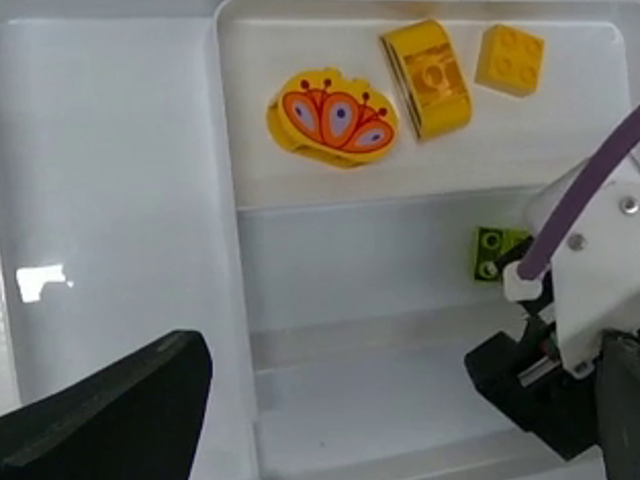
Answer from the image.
In this image, the depth of the tray at pixel (99, 217) is roughly 16.0 inches.
From the camera's viewpoint, the closer of the surface at (174, 252) and the surface at (127, 364) is the surface at (127, 364).
From where the picture was taken, the surface at (93, 205) is about 16.0 inches away.
The distance between the camera and the surface at (553, 135) comes out to 18.6 inches.
Along the camera's viewing axis, the surface at (219, 421) is 16.4 inches out.
The surface at (428, 382) is at a depth of 17.6 inches.
